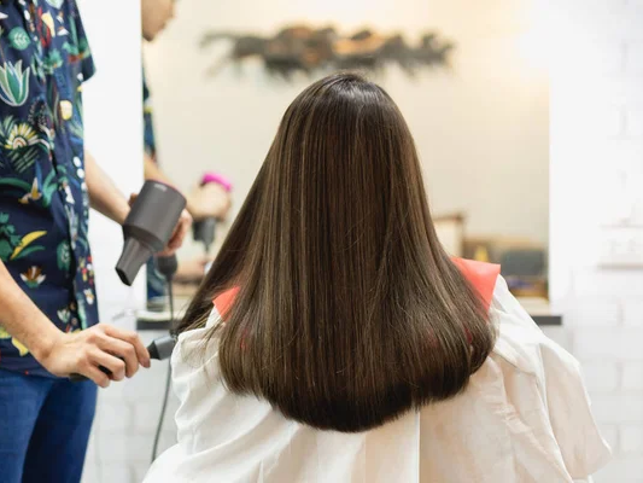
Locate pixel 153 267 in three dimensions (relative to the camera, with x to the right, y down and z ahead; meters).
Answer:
(-0.48, 0.07, 2.12)

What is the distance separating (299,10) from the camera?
209 cm

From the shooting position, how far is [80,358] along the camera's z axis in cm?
107

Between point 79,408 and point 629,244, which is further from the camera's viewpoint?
point 629,244

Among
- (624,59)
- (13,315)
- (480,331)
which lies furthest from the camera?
(624,59)

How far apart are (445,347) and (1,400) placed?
0.73 m

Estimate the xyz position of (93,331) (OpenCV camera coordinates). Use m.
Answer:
(-0.33, 0.13, 1.08)

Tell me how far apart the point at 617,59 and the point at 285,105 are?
940mm

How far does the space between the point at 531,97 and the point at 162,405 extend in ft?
4.49

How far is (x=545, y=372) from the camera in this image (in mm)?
1001

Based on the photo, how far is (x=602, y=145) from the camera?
2079 mm

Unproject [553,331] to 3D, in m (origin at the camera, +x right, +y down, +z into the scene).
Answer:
(0.65, 0.25, 2.09)

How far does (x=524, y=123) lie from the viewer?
209cm

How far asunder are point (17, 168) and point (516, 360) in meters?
0.84

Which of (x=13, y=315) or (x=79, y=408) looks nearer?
(x=13, y=315)

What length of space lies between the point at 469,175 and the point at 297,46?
0.61 metres

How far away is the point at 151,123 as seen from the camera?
2.12 meters

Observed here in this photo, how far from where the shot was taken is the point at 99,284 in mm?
2112

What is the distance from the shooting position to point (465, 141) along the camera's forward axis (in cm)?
211

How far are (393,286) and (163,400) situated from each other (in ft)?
4.51

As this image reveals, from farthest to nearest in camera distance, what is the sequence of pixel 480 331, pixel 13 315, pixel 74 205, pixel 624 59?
pixel 624 59
pixel 74 205
pixel 13 315
pixel 480 331

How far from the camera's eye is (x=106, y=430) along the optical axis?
2.15 metres

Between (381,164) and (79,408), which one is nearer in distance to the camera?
(381,164)
